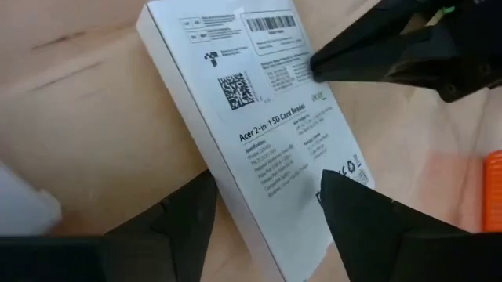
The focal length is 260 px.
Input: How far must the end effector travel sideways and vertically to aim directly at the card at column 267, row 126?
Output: Left by 0.3cm, up by 2.3cm.
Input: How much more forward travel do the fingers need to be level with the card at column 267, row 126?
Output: About 0.8cm.
